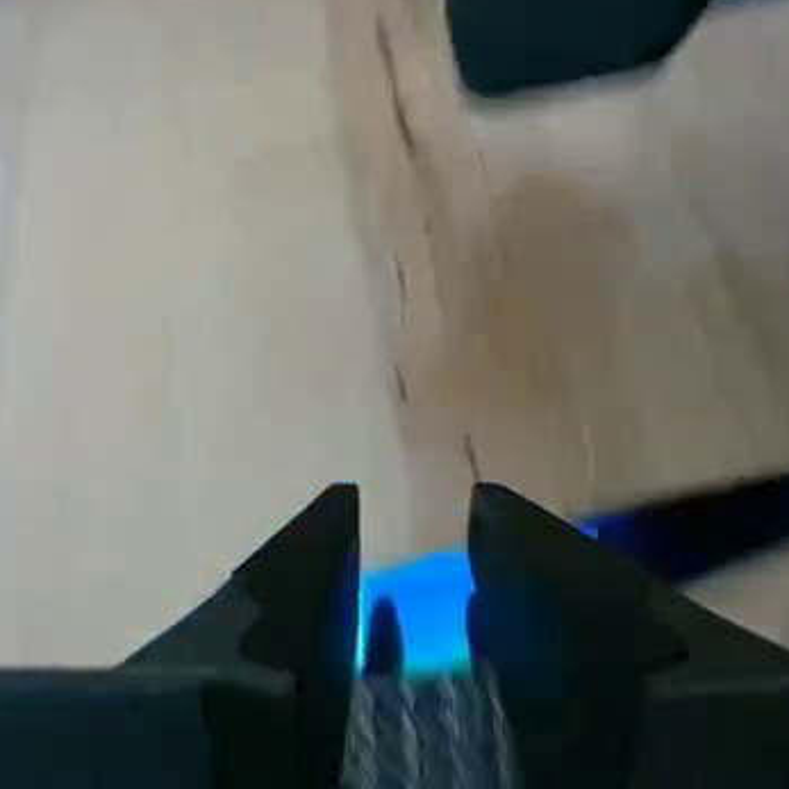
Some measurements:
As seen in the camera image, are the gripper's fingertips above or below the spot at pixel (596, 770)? The gripper's fingertips appear above the spot at pixel (596, 770) in the camera image.
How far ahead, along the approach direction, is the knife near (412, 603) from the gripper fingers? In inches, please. Close to 0.6in.
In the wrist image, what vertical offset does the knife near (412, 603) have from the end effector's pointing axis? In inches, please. Move 1.0in down.
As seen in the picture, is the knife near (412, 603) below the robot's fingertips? Yes.
